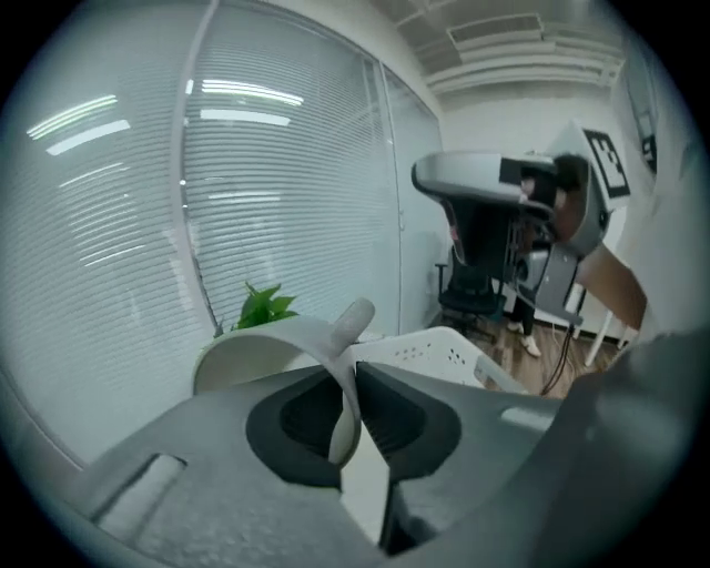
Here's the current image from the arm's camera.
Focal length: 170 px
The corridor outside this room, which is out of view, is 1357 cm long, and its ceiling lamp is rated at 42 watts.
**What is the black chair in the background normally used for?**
It is normally used for sitting on, such as while working at a desk.

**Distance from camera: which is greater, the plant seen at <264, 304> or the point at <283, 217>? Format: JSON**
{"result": "point at <283, 217>"}

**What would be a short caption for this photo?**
Gripper holding a white cup in an office

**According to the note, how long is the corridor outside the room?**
The corridor is 1357 cm long according to the note.

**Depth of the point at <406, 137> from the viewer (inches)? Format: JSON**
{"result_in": 39.0}

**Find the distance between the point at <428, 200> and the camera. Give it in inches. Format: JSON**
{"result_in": 53.1}

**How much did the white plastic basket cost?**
I can't tell the basket's price from the photo.

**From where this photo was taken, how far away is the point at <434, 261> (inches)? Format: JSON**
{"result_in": 64.8}

